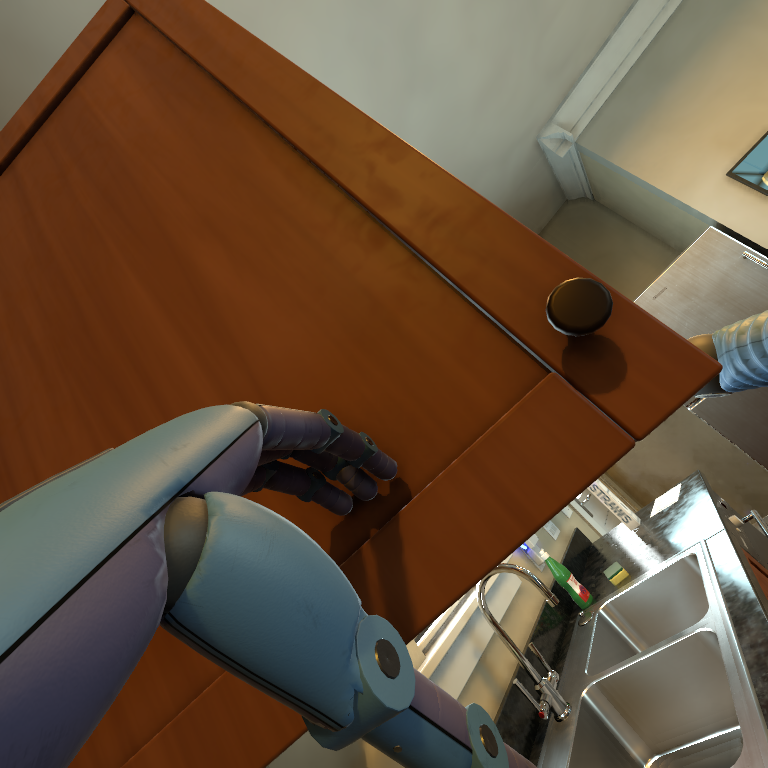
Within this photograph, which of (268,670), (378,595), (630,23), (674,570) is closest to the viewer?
(268,670)

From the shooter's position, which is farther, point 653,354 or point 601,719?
point 601,719

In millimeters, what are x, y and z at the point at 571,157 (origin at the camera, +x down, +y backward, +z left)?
(-1495, -2515, -1237)

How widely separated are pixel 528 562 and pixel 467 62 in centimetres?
211.6

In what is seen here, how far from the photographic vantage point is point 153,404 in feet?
1.04

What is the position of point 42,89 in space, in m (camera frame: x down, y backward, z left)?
(-0.372, -0.481, 0.431)

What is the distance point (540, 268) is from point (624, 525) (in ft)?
6.77

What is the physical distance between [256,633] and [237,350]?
9.95 inches

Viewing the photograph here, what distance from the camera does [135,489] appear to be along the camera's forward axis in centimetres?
7.3

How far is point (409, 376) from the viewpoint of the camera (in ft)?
0.81

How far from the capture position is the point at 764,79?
1.82 metres

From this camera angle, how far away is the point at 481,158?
2133mm

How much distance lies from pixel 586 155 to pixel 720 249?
970 mm

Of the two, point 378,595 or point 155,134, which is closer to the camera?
point 378,595

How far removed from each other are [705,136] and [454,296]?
263.9 centimetres

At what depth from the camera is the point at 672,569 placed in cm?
118.5

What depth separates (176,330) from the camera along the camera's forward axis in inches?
12.80

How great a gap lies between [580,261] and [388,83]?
2.38m

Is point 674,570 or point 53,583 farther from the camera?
point 674,570

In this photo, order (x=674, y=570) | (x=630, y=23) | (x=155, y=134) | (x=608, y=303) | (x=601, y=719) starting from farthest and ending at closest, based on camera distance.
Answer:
(x=630, y=23), (x=674, y=570), (x=601, y=719), (x=155, y=134), (x=608, y=303)

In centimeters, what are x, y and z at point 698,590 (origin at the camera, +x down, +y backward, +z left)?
(62.2, -114.7, -94.7)

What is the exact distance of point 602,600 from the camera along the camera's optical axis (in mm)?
1324

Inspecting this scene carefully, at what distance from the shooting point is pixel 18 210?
45.4cm
